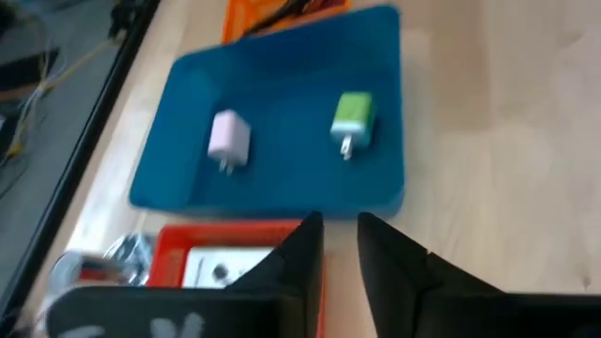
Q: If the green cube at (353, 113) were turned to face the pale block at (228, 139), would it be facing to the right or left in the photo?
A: left
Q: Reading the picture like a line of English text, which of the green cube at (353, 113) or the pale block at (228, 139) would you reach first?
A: the pale block
